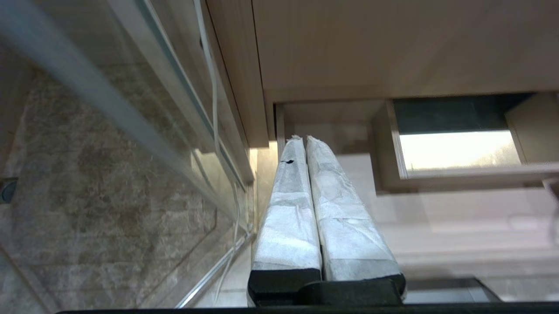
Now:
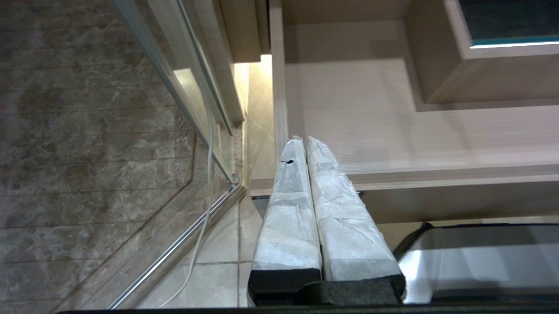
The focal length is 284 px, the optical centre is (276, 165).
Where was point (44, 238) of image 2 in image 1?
[108, 271]
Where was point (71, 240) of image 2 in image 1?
[128, 273]
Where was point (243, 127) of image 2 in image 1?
[254, 185]
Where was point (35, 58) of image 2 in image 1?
[87, 122]
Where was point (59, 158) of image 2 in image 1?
[113, 208]
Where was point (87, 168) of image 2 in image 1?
[135, 216]
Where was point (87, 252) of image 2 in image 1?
[141, 282]
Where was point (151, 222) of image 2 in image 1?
[186, 259]
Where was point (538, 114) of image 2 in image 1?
[458, 197]
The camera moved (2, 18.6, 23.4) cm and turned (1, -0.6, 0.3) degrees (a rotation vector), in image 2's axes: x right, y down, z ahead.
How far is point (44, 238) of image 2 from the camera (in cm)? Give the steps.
Same point in image 1: (108, 271)
Lens distortion: small
Without the rotation = (108, 271) rotated by (-1, 0.6, -0.3) degrees = (111, 277)
Shift in x = 111 - 44 = 67 px
Pixels from centre = 111 - 276 = -165 px
Depth = (focal length · move right - pixels from centre · move ahead) / shift = (284 · 2 - (-165) · 23.4) / 67 = (568 - (-3861)) / 67 = 4429 / 67 = 66.1 cm
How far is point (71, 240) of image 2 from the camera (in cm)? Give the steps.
Same point in image 1: (128, 273)
Lens distortion: small
Without the rotation = (128, 273) rotated by (-1, 0.6, -0.3) degrees = (131, 279)
Shift in x = 131 - 71 = 60 px
Pixels from centre = 131 - 276 = -145 px
Depth = (focal length · move right - pixels from centre · move ahead) / shift = (284 · 2 - (-145) · 23.4) / 60 = (568 - (-3393)) / 60 = 3961 / 60 = 66.0 cm
